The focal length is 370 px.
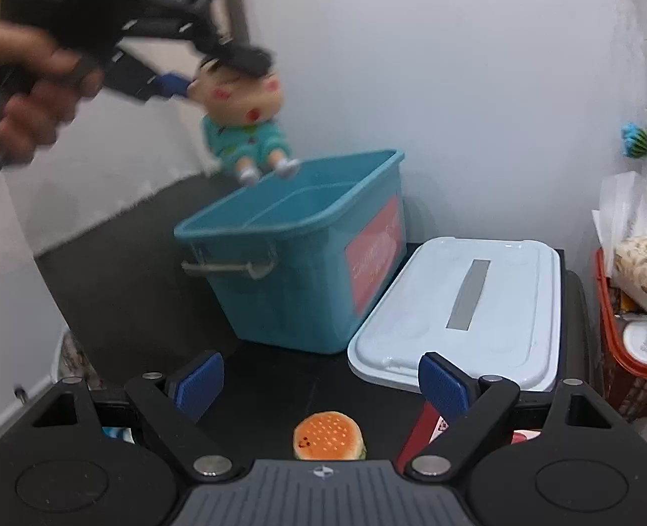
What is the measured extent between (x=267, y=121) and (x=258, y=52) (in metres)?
0.049

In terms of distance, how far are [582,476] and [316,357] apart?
341mm

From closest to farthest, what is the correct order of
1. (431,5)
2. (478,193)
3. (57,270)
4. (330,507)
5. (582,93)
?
(330,507) < (57,270) < (582,93) < (431,5) < (478,193)

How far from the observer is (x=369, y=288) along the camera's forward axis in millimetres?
409

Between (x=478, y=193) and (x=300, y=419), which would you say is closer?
(x=300, y=419)

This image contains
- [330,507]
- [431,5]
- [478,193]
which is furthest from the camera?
[478,193]

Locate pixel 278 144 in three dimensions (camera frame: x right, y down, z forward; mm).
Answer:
(-29, -77, 230)

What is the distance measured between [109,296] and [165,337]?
0.082 meters

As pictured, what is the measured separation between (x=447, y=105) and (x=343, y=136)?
183 millimetres

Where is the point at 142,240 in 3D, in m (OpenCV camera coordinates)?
(-0.204, -0.026, 0.383)

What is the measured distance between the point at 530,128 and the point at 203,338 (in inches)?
19.79

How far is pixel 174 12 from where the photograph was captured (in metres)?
0.143

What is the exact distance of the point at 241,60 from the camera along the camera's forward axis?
191mm

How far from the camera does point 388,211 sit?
444mm

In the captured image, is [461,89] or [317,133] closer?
[461,89]

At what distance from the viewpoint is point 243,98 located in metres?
0.211

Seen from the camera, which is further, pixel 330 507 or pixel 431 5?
pixel 431 5

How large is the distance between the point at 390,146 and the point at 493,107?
0.173m

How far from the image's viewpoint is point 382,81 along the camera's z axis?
0.503 m

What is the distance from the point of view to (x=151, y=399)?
0.075 meters

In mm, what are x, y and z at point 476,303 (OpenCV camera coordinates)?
(158, 42, 360)

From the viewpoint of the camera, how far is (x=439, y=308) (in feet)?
1.210

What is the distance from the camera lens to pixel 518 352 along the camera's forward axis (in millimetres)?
283
